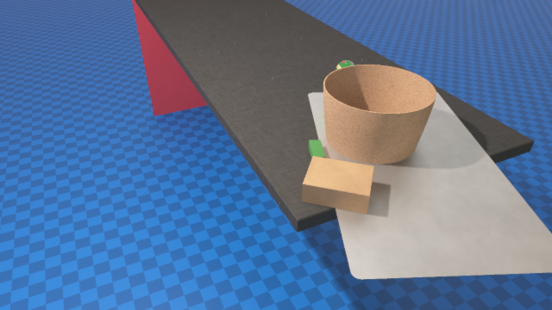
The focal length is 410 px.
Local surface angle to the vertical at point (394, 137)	7°
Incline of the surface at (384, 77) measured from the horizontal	85°
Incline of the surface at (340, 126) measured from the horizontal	83°
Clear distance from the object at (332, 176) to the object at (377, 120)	2 inches
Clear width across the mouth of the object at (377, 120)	8 inches
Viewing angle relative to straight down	55°
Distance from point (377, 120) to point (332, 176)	5 inches
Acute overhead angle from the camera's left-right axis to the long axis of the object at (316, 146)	85°
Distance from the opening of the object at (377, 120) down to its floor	4 inches
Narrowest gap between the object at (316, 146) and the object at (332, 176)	1 inch
